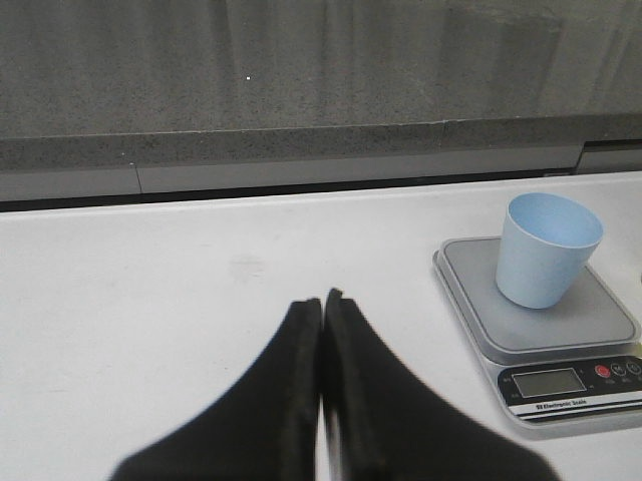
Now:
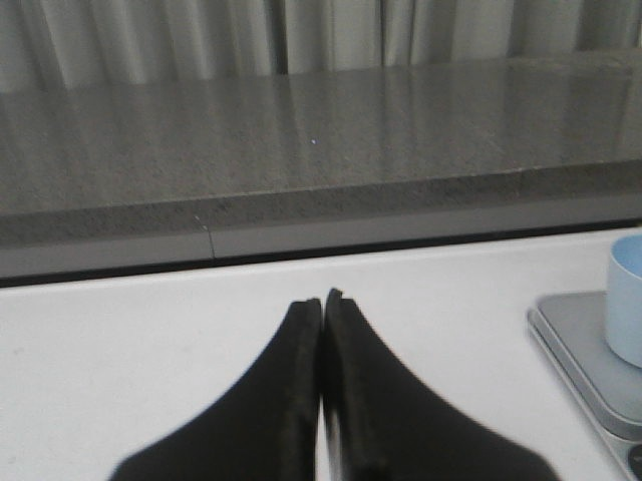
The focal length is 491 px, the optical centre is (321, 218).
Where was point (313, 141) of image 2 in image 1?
[248, 78]
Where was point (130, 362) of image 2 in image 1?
[56, 296]
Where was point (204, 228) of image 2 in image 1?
[130, 165]
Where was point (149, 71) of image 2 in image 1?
out of view
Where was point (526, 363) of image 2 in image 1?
[429, 300]
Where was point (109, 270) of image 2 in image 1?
[31, 202]
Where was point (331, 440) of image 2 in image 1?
on the gripper
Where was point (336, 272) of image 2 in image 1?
[265, 211]
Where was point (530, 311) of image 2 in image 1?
[436, 253]
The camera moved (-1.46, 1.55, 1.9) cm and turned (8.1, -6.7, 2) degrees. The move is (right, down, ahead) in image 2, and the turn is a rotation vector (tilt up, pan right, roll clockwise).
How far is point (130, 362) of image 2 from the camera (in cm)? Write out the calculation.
Match in image 1: (56, 296)
Lens distortion: small
Without the rotation = (56, 296) rotated by (-8.1, 6.7, -2) degrees = (123, 371)
Parallax in y = 371 - 362 = 9 px, too small to triangulate
Estimated depth ≈ 47.0 cm
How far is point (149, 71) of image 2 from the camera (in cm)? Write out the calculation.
Match in image 1: out of view, so can't triangulate
Estimated depth ≈ 109.7 cm
